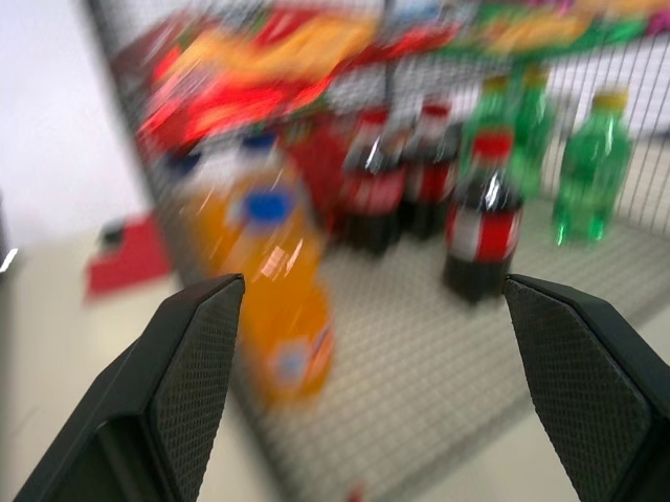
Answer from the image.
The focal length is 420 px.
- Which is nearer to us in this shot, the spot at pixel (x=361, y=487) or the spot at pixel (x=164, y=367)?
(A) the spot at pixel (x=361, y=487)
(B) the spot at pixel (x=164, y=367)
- B
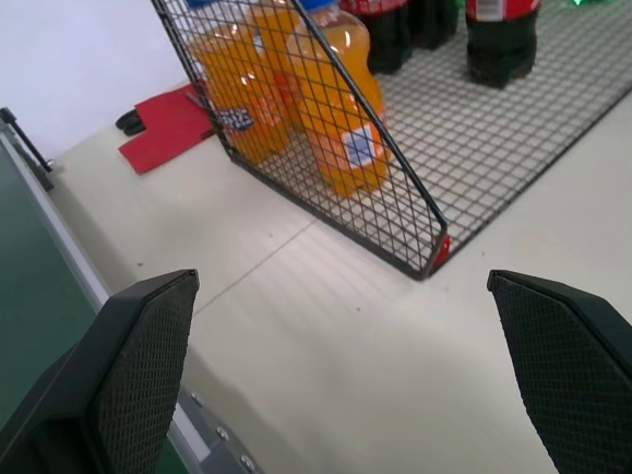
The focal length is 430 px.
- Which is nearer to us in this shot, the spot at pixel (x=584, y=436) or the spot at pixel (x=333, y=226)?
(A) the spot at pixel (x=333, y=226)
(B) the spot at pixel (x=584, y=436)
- B
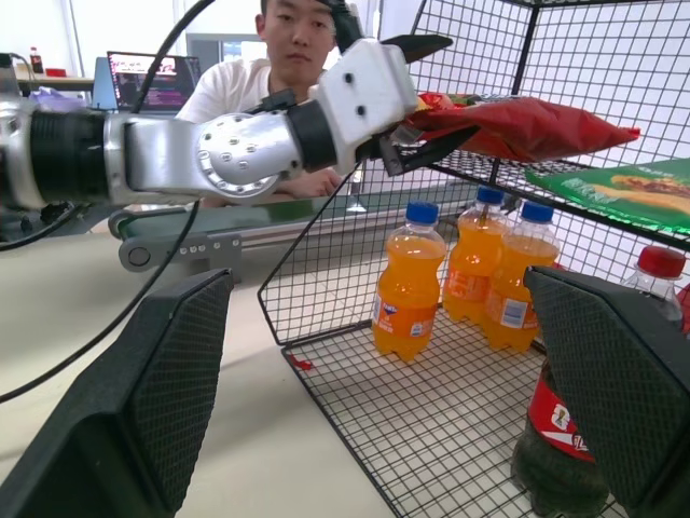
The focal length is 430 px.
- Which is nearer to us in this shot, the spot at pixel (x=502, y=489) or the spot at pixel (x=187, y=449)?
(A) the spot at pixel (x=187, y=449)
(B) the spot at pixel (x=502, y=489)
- A
